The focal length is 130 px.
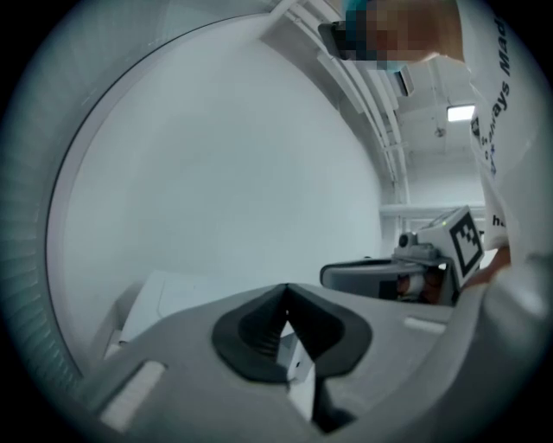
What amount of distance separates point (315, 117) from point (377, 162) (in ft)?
7.329

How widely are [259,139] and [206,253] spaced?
539mm

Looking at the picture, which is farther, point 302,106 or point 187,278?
point 302,106

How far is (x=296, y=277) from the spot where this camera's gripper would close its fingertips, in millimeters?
657

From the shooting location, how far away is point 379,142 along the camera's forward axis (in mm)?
1491

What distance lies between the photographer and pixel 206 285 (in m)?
0.406

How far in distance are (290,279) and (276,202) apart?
16.46 inches

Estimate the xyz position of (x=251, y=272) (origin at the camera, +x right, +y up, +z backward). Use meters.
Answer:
(-0.115, -0.217, -0.527)

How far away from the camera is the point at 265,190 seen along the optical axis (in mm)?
575

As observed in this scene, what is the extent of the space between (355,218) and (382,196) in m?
1.970

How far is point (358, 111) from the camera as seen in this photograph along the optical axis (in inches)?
47.77

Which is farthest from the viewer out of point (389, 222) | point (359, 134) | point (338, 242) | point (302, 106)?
point (389, 222)

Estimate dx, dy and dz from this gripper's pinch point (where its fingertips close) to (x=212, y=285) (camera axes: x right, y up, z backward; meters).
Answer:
(-0.253, -0.181, -0.309)

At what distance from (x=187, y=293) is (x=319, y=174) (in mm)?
954

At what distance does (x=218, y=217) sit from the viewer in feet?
1.456

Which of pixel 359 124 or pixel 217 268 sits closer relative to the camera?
pixel 217 268

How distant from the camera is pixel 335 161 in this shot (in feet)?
3.337

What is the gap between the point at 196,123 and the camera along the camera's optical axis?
1.211 ft

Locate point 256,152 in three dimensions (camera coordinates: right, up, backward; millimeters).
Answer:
(-102, 308, -541)

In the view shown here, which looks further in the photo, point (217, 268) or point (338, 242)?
point (338, 242)

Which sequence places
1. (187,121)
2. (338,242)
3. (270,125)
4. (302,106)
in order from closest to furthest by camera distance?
(187,121) → (270,125) → (302,106) → (338,242)

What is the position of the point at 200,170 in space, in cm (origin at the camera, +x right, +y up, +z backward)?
(-27.5, 17.9, -39.7)

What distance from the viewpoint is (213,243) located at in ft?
1.416

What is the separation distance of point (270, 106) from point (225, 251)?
0.774 m

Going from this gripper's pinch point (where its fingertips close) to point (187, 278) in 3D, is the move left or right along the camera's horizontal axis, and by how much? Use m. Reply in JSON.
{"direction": "left", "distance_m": 0.317}

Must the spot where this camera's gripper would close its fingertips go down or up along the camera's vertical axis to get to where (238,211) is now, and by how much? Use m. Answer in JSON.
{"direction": "up", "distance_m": 0.091}

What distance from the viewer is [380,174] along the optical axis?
2363 millimetres
